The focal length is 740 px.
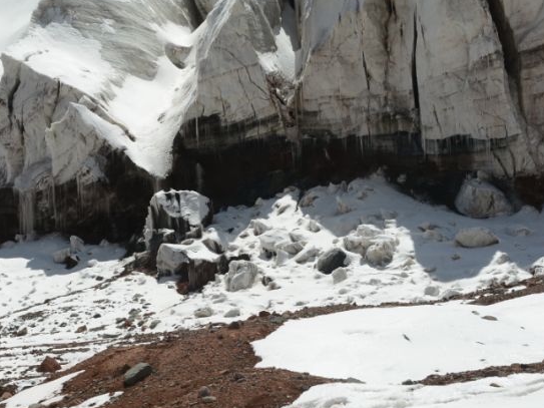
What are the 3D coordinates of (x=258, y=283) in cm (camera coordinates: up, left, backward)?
(-225, 37, -2094)

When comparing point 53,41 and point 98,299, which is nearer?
point 98,299

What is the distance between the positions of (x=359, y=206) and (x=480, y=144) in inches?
163

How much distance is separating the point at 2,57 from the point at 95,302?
46.5 feet

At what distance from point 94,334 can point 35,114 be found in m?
13.8

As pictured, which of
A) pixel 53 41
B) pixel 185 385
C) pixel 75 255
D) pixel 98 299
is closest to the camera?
pixel 185 385

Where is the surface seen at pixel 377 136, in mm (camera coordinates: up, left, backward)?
(2258, -3546, -25288)

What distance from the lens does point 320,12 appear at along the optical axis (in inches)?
1058

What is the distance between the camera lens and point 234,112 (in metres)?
27.1

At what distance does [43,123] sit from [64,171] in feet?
7.87

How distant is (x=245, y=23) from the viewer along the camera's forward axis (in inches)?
1105

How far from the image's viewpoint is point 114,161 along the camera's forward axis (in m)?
27.9

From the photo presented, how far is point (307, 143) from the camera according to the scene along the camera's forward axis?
2664 centimetres

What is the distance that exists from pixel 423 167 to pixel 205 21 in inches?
566

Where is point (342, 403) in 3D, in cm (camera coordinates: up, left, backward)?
(-245, -86, -905)

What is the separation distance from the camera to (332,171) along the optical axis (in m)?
25.9

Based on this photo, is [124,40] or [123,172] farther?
[124,40]

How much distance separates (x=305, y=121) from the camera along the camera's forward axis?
26569mm

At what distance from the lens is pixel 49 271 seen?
87.5 ft

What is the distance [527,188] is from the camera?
22576 millimetres

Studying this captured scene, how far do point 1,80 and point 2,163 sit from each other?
11.8ft

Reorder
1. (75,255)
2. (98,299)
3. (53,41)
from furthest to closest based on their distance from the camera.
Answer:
(53,41), (75,255), (98,299)

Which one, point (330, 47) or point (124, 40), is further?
point (124, 40)
